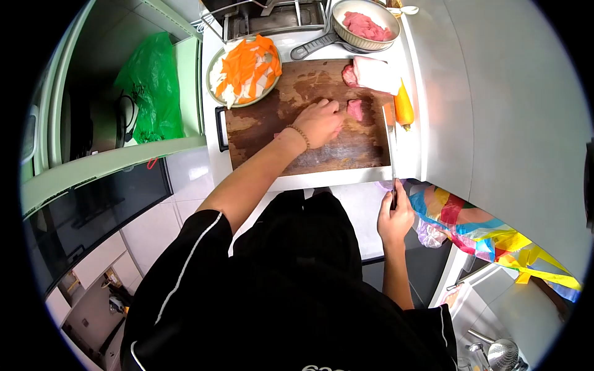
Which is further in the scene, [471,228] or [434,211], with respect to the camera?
[434,211]

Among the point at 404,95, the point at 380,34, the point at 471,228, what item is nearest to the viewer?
the point at 471,228

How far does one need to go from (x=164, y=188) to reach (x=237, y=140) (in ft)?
4.329

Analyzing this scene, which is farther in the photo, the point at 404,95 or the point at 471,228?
the point at 404,95

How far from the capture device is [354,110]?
0.438m

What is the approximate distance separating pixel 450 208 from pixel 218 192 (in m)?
0.498

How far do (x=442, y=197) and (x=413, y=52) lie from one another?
1.375 feet

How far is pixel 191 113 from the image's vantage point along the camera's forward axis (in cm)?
45.8

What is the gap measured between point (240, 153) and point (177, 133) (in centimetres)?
22.5

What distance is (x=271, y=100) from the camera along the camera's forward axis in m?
0.432

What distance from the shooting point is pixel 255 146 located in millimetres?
460

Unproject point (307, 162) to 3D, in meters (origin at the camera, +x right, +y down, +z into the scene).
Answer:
(-0.006, -0.058, 0.482)

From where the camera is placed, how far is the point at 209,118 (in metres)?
0.450

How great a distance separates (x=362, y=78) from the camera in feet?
1.257

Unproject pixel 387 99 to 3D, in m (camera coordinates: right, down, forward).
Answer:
(0.205, -0.229, 0.440)

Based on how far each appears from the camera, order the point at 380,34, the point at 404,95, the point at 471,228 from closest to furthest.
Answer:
the point at 471,228 → the point at 380,34 → the point at 404,95

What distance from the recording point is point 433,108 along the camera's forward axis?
433 mm

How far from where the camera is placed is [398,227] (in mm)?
368

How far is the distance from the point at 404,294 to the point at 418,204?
11.20 inches

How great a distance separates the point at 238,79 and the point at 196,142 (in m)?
0.259

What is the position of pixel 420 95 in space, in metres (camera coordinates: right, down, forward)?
(0.305, -0.249, 0.424)

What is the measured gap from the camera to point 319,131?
370mm
